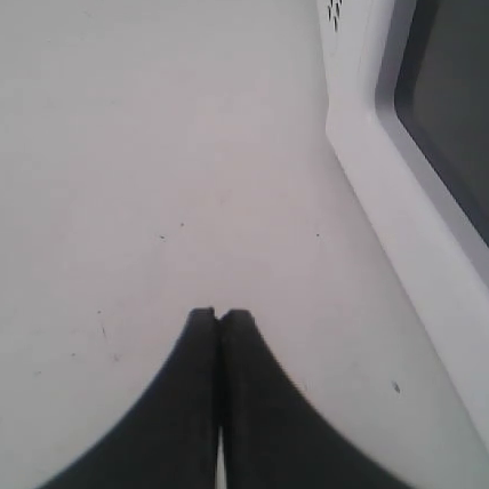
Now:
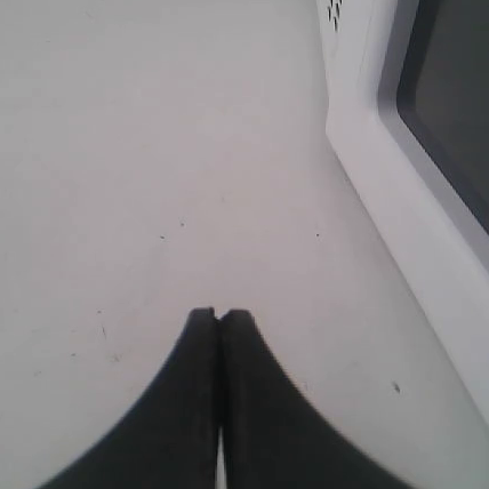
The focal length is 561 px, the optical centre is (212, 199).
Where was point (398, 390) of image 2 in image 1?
[398, 390]
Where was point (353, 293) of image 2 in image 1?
[352, 293]
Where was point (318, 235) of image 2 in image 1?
[317, 236]
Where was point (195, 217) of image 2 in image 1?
[195, 218]
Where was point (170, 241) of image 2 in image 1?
[170, 242]
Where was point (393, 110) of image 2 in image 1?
[391, 112]
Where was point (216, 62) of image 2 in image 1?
[216, 62]
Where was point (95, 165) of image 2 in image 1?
[95, 165]
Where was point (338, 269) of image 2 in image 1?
[337, 269]
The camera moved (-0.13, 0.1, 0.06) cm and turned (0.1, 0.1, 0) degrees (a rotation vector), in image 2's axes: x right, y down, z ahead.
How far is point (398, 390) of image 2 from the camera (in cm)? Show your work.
In image 1: (398, 390)
Lens distortion: small
With the camera's turn undone = (398, 390) rotated by (-0.1, -0.1, 0) degrees = (397, 391)
Disparity in x = 397 - 398 = -1 px, too small to triangulate
Depth ~ 24.9 cm
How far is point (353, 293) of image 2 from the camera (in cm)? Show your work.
In image 1: (352, 293)
Lens distortion: small
With the camera's turn undone = (352, 293) rotated by (-0.1, -0.1, 0) degrees = (351, 294)
Disparity in x = 351 - 353 = -2 px, too small to triangulate
Depth ~ 29.0 cm
